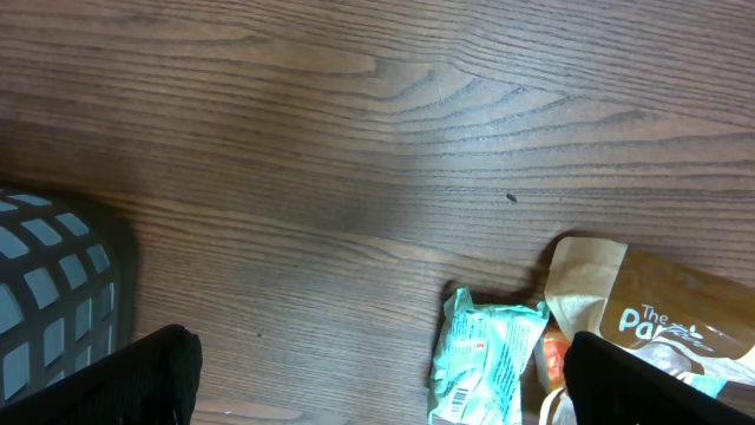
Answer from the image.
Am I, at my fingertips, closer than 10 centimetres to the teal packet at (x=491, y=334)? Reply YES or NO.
NO.
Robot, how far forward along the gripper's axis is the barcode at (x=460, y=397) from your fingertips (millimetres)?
About 126 millimetres.
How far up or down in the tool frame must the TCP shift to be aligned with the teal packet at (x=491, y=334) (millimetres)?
120 millimetres down.
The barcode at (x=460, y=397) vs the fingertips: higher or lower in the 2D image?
Lower.
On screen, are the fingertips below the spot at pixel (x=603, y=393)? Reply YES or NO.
NO.
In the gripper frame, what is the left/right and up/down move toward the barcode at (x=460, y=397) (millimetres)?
62 millimetres right / 177 millimetres down.
